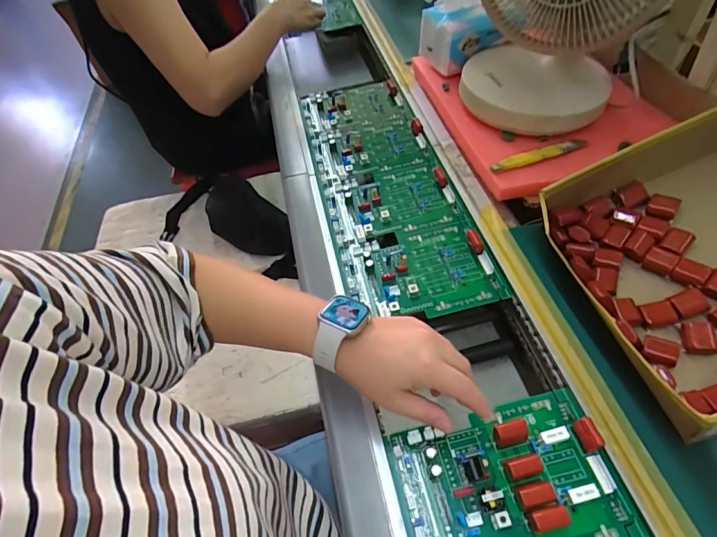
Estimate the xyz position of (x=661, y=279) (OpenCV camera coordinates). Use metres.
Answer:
(0.300, 0.011, 0.414)

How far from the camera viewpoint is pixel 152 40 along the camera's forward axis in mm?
645

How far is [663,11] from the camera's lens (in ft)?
2.256

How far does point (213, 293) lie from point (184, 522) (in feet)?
0.668

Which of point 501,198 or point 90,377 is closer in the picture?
point 90,377

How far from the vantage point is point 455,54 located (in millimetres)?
609

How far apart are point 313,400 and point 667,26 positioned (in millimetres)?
839

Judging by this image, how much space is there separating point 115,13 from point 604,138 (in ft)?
2.466

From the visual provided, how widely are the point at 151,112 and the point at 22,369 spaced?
2.488 feet

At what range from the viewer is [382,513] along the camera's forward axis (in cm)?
33.1

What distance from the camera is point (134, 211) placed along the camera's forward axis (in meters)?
0.924

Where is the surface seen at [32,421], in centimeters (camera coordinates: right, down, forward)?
(-15.4, 7.2, 19.7)

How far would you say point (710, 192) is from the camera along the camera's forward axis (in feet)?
1.559

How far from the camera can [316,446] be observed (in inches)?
21.75

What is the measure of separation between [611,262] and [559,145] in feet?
0.572

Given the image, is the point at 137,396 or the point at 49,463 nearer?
the point at 49,463

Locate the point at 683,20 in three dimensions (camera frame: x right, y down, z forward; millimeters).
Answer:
(515, -394, 663)

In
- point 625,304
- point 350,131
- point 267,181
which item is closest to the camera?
point 625,304

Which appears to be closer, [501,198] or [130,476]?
[130,476]

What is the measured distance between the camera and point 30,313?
223 millimetres

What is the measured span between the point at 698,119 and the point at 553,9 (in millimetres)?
193

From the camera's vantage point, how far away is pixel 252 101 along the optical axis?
768 millimetres

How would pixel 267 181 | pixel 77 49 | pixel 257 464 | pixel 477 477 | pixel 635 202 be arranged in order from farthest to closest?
pixel 77 49 → pixel 267 181 → pixel 635 202 → pixel 477 477 → pixel 257 464
